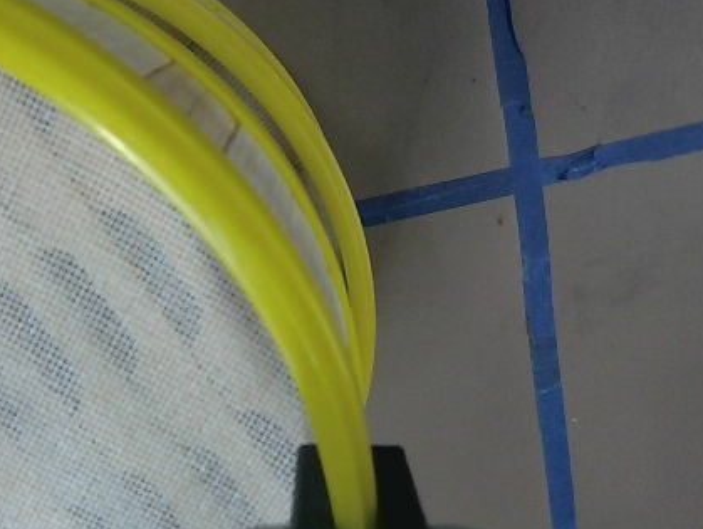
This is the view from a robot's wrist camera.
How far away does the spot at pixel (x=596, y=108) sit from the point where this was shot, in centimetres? About 26.0 cm
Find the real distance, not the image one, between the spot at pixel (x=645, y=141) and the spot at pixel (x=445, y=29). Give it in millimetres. About 79 mm
